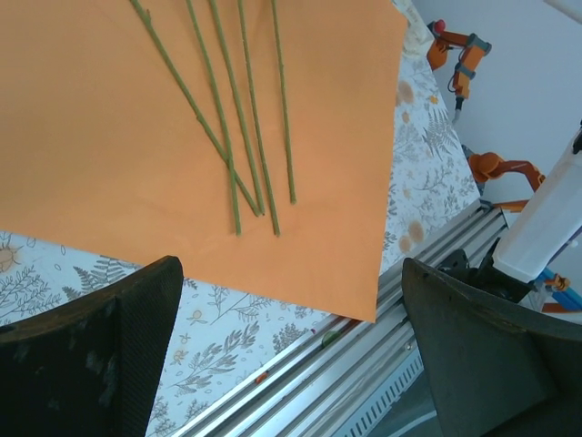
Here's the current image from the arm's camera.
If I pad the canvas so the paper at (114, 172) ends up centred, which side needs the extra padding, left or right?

left

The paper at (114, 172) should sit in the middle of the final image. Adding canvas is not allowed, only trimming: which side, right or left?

right

